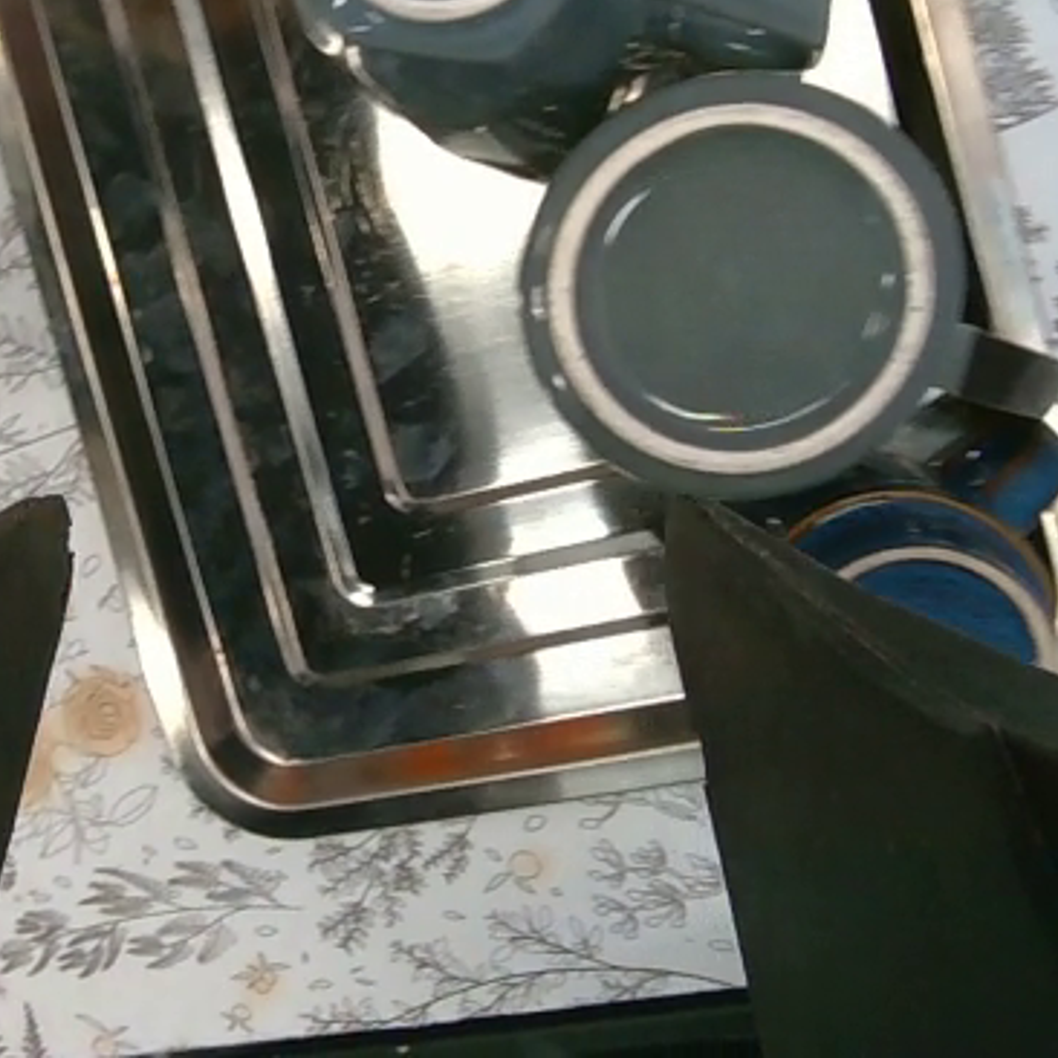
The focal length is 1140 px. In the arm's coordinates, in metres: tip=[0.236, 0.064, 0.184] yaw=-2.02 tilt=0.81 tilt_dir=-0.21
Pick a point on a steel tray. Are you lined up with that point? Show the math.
Steel tray: pixel (394, 588)
Spot straight below the gripper: (525, 391)
Error right in the picture: about -0.037 m
Error up in the picture: about -0.059 m
Picture right, in the arm's axes = (cos(yaw), sin(yaw)) = (cos(-2.02), sin(-2.02)) = (-0.434, -0.901)
Picture up, in the arm's axes = (-sin(yaw), cos(yaw)) = (0.901, -0.434)
Move = error right * picture right + error up * picture up = -0.037 * (-0.434, -0.901) + (-0.059) * (0.901, -0.434) = (-0.037, 0.059) m
New position = tip + move = (0.236, 0.064) + (-0.037, 0.059) = (0.199, 0.123) m
Distance to move = sqrt((-0.037)^2 + 0.059^2) = 0.070 m
Lined up (within 0.02 m)? 0.070 >= 0.02, so no
